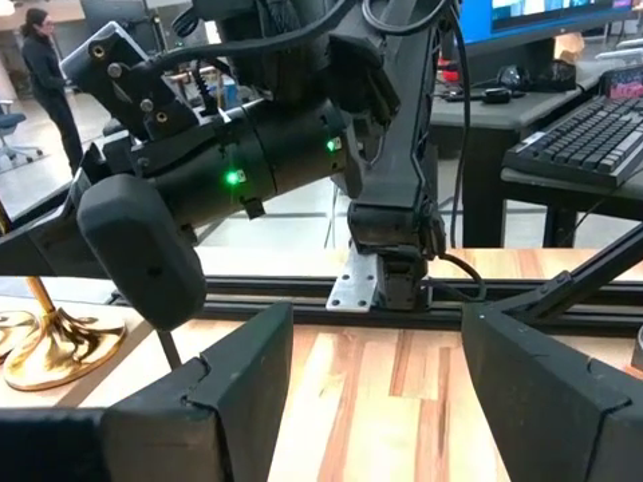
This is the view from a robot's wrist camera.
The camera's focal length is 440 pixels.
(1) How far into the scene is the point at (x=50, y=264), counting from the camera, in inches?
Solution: ~8.9in.
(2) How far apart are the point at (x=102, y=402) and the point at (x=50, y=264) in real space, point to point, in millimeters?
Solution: ~266mm.
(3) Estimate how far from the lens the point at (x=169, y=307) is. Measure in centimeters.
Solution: ~18.7cm.
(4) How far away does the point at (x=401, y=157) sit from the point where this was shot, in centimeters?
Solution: ~38.2cm.
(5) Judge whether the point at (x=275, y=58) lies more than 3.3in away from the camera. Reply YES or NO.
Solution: YES.
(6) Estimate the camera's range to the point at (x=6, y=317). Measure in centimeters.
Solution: ~29.6cm.
